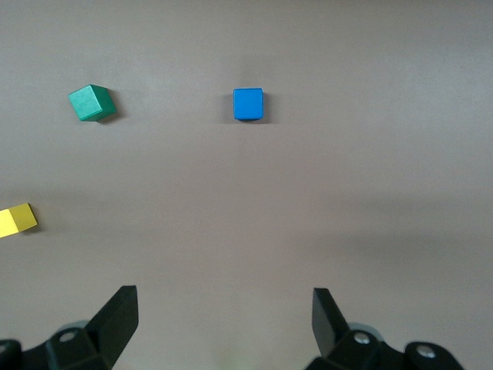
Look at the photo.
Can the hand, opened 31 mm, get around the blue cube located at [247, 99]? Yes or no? No.
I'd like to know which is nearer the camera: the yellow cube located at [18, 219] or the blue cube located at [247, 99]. The blue cube.
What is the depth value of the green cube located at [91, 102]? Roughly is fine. 518 mm.
